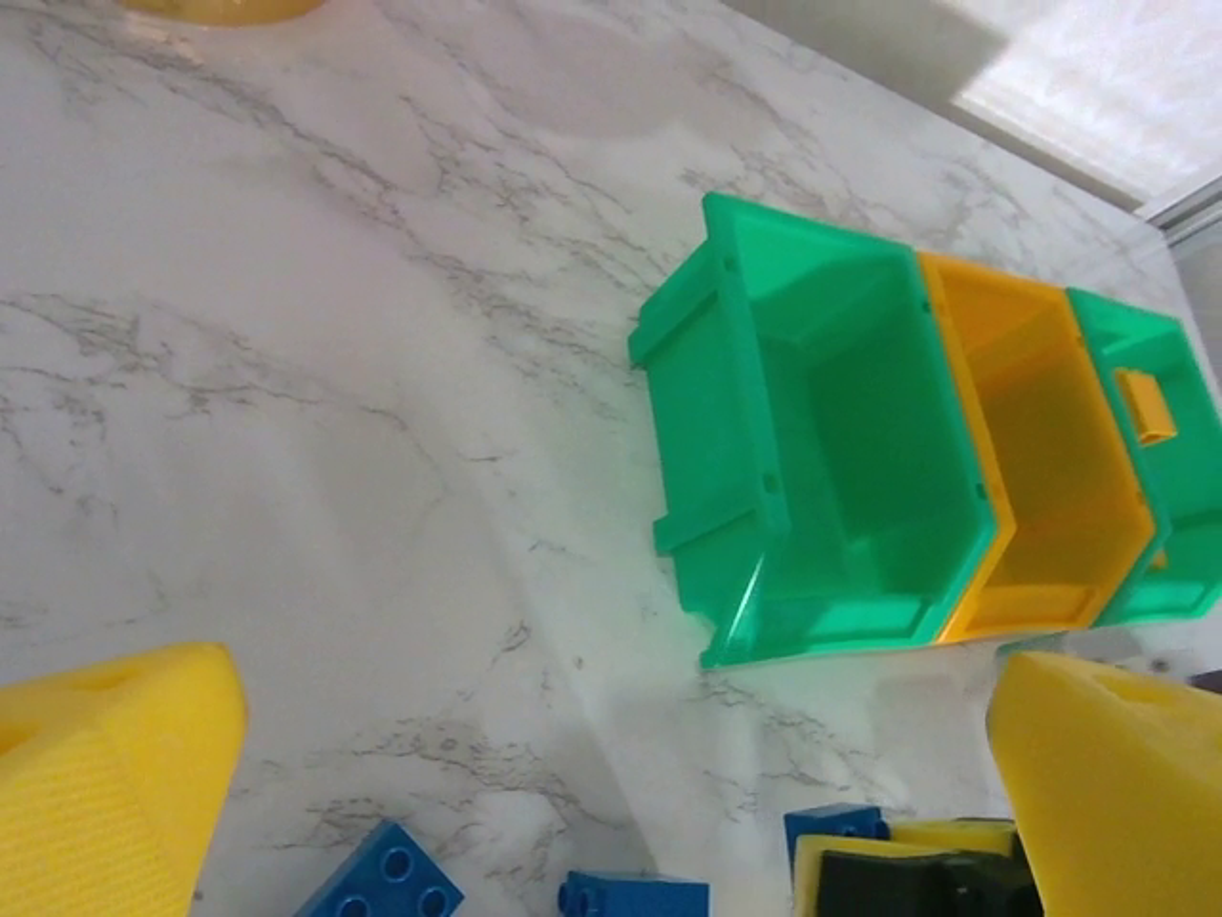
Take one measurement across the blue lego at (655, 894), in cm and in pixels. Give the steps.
Physical size: about 5.0 cm
Opposite edges: (558, 894), (709, 894)
Size in pixels = 709 - 558 = 151 px
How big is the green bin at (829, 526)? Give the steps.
Physical size: about 18.2 cm
Opposite edges: (783, 214), (841, 650)
Size in pixels = sqrt((841 - 783)^2 + (650 - 214)^2) = 440 px
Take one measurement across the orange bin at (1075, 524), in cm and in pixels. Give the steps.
Physical size: about 18.0 cm
Opposite edges: (1032, 282), (1048, 629)
Size in pixels = sqrt((1048 - 1032)^2 + (629 - 282)^2) = 347 px
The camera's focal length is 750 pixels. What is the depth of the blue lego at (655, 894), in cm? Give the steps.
Distance = focal length * physical size / size in pixels = 750 * 5.0 / 151 = 24.8 cm
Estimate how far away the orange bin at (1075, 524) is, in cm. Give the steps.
Distance = focal length * physical size / size in pixels = 750 * 18.0 / 347 = 38.9 cm
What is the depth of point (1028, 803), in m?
0.088
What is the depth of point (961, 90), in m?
0.600
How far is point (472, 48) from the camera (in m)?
0.376
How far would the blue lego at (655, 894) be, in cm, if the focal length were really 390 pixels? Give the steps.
Distance = focal length * physical size / size in pixels = 390 * 5.0 / 151 = 12.9 cm
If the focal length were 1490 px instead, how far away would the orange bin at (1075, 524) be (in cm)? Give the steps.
Distance = focal length * physical size / size in pixels = 1490 * 18.0 / 347 = 77.3 cm
